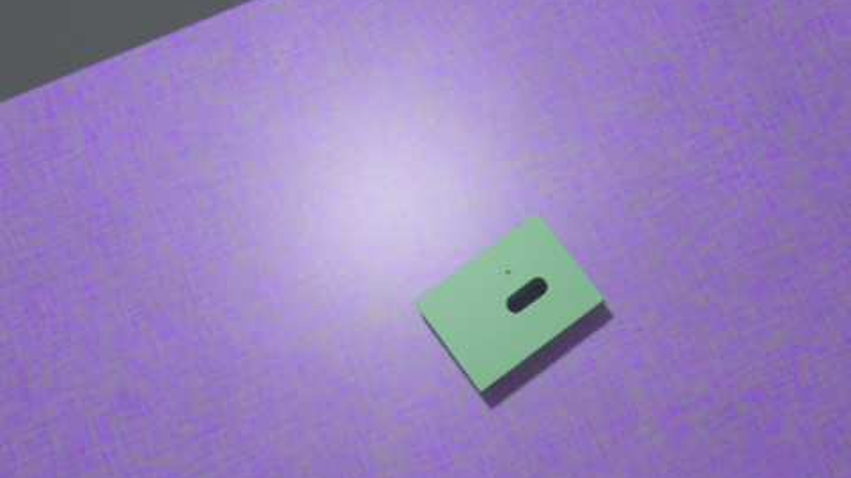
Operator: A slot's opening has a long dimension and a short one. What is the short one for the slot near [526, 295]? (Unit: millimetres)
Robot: 13 mm
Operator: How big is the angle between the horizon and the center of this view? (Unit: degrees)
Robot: 76°
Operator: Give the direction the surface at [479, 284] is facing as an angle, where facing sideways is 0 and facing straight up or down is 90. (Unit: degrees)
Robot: 90°
